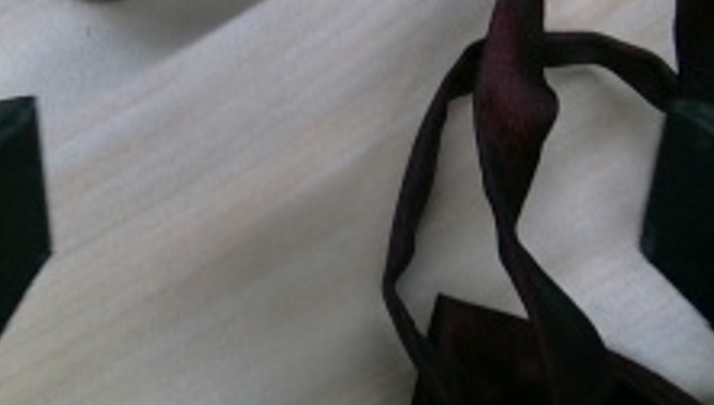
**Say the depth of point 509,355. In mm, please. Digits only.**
118

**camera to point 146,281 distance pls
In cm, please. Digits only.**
13

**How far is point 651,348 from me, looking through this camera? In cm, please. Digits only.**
14

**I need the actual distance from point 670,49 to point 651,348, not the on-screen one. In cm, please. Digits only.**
6

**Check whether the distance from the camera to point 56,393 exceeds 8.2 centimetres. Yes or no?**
yes

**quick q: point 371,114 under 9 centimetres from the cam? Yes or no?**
no

